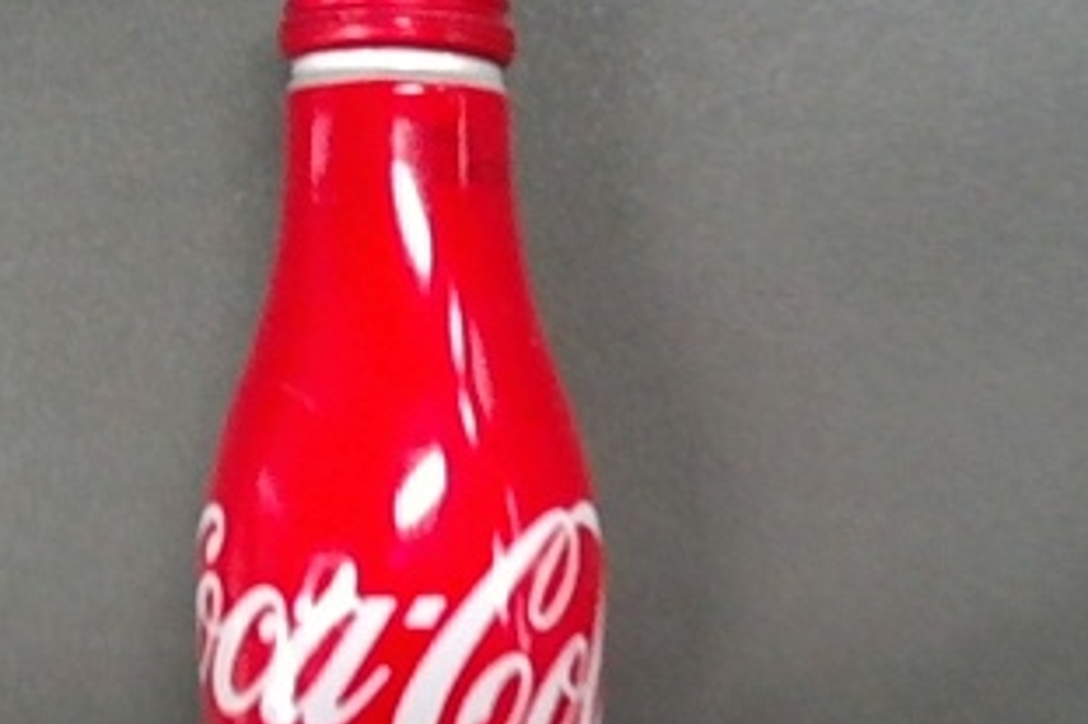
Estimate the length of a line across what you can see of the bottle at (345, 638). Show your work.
Real span ≈ 4.6 cm
Opposite edges: (201, 638), (599, 638)
Apparent span = 599 − 201 = 398 px
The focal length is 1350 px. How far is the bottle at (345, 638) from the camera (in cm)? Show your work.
Depth = focal length × real span ÷ apparent span = 1350 × 4.6 ÷ 398 = 15.6 cm
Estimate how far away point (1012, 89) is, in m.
0.189
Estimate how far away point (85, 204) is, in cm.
18.7
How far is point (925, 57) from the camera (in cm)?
18.8
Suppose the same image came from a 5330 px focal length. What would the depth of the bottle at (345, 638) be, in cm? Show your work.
Depth = focal length × real span ÷ apparent span = 5330 × 4.6 ÷ 398 = 61.6 cm
